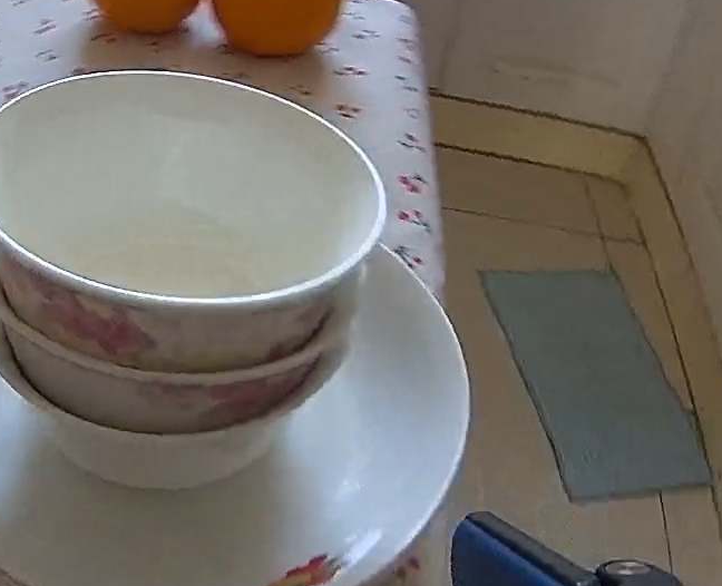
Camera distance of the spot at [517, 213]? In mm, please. The depth is 1338 mm.
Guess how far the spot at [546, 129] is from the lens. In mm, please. It's about 1406 mm away.
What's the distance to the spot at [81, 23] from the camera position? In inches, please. It's roughly 19.1 in from the lens.
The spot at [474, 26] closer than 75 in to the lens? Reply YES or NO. YES.
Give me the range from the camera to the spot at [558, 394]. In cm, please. Its depth is about 108.7 cm.
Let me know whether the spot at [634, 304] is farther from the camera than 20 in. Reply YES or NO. YES.
